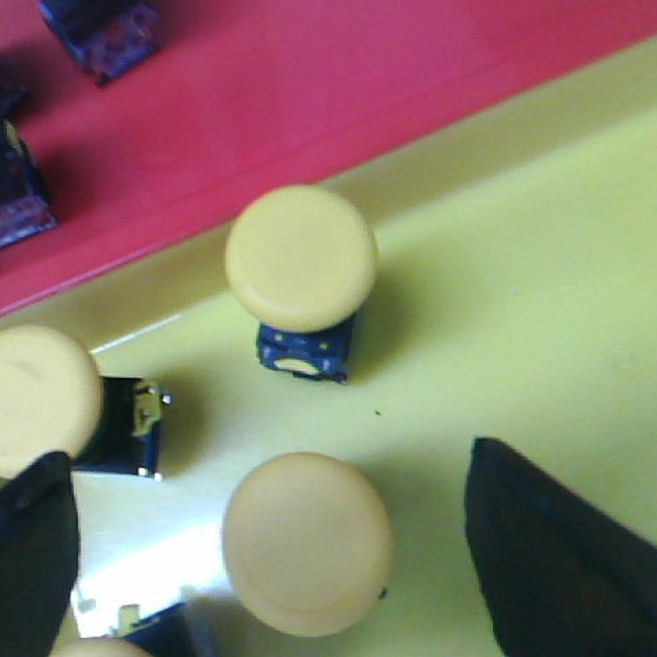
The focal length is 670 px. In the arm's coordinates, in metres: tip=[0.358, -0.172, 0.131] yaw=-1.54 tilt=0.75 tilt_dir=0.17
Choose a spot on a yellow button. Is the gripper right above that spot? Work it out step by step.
Yellow button: pixel (305, 544)
Going straight down, the gripper lands at: (305, 516)
Offset right in the image ≈ 0.000 m
Offset up in the image ≈ -0.006 m
Image right, in the arm's axes = (cos(yaw), sin(yaw)) = (cos(-1.54), sin(-1.54)) = (0.031, -1.000)
Image up, in the arm's axes = (-sin(yaw), cos(yaw)) = (1.000, 0.031)
Move = offset right * image right + offset up * image up = 0.000 * (0.031, -1.000) + (-0.006) * (1.000, 0.031) = (-0.006, 0.000) m
Goal = tip + move = (0.358, -0.172) + (-0.006, 0.000) = (0.352, -0.172) m
Distance to move = sqrt((-0.006)^2 + 0.000^2) = 0.006 m
Lined up (within 0.02 m)? 0.006 < 0.02, so yes
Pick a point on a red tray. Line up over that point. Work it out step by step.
Red tray: pixel (285, 96)
Going straight down, the gripper lands at: (305, 516)
Offset right in the image ≈ -0.008 m
Offset up in the image ≈ 0.166 m
Image right, in the arm's axes = (cos(yaw), sin(yaw)) = (cos(-1.54), sin(-1.54)) = (0.031, -1.000)
Image up, in the arm's axes = (-sin(yaw), cos(yaw)) = (1.000, 0.031)
Move = offset right * image right + offset up * image up = -0.008 * (0.031, -1.000) + 0.166 * (1.000, 0.031) = (0.166, 0.013) m
Goal = tip + move = (0.358, -0.172) + (0.166, 0.013) = (0.524, -0.159) m
Distance to move = sqrt(0.166^2 + 0.013^2) = 0.167 m
Lined up before moving (within 0.02 m)? 0.167 >= 0.02, so no
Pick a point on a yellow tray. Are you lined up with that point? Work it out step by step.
Yellow tray: pixel (572, 274)
Going straight down, the gripper lands at: (305, 516)
Offset right in the image ≈ 0.090 m
Offset up in the image ≈ 0.085 m
Image right, in the arm's axes = (cos(yaw), sin(yaw)) = (cos(-1.54), sin(-1.54)) = (0.031, -1.000)
Image up, in the arm's axes = (-sin(yaw), cos(yaw)) = (1.000, 0.031)
Move = offset right * image right + offset up * image up = 0.090 * (0.031, -1.000) + 0.085 * (1.000, 0.031) = (0.088, -0.087) m
Goal = tip + move = (0.358, -0.172) + (0.088, -0.087) = (0.446, -0.259) m
Distance to move = sqrt(0.088^2 + (-0.087)^2) = 0.124 m
Lined up (within 0.02 m)? 0.124 >= 0.02, so no
